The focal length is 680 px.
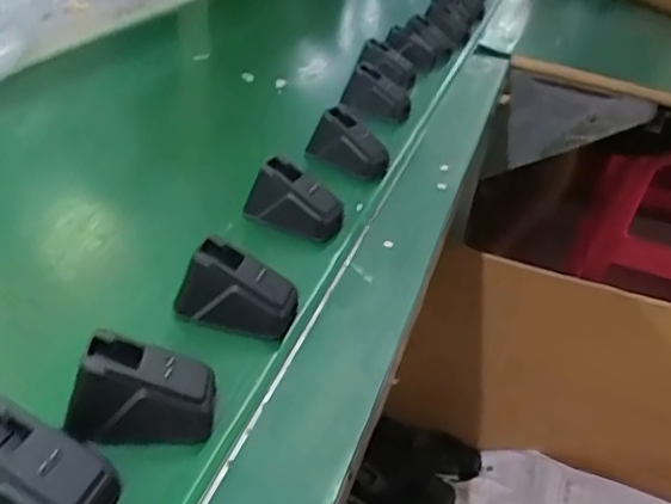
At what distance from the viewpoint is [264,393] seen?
1.179ft

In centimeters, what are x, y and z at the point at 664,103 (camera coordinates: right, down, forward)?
(44.3, -20.0, 90.9)

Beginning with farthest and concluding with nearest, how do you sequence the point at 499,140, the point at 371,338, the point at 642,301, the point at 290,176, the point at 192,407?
the point at 499,140 → the point at 642,301 → the point at 290,176 → the point at 371,338 → the point at 192,407

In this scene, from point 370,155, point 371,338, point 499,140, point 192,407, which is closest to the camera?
point 192,407

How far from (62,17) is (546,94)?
0.670 m

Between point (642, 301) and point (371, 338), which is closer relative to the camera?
point (371, 338)

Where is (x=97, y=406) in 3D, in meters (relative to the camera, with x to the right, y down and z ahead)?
(-0.111, 0.072, 0.315)

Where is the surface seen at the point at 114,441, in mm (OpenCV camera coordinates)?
(-105, 90, 321)

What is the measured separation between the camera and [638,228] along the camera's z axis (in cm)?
194.8

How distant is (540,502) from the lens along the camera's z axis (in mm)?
846

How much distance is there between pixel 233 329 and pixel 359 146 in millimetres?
240

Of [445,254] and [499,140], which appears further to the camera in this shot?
[499,140]

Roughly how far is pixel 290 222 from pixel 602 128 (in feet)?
2.032

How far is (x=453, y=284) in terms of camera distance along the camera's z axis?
834mm

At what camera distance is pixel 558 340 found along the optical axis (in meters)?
0.828

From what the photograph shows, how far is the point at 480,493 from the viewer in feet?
2.830

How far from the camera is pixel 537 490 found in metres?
0.858

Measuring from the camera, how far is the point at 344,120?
595 millimetres

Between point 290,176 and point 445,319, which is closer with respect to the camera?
point 290,176

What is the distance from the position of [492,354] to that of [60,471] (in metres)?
0.685

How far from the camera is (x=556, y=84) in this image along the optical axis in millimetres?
932

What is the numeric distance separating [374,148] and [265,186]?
0.424 feet

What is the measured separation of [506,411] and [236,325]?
625 mm
